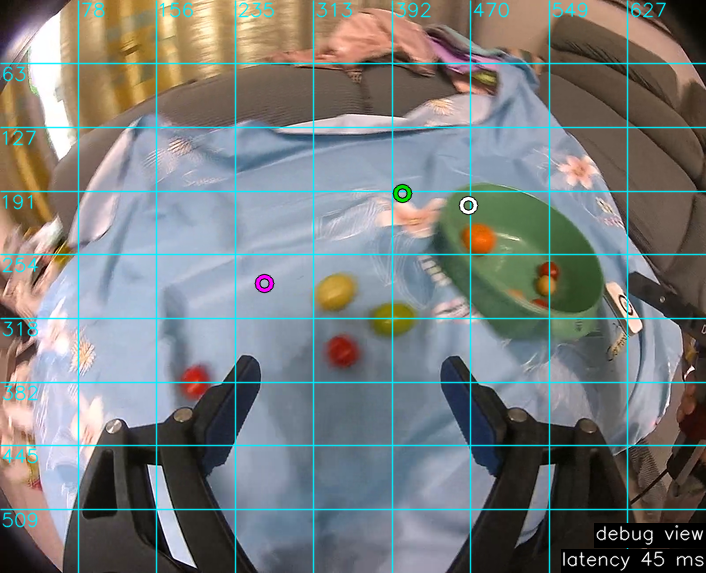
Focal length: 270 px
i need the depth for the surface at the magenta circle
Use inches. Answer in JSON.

{"estimate_in": 11.6}

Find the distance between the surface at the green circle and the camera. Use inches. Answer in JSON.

{"estimate_in": 15.2}

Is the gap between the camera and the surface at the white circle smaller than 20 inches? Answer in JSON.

{"estimate": true}

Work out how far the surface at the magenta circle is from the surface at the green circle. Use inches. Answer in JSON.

{"estimate_in": 9.4}

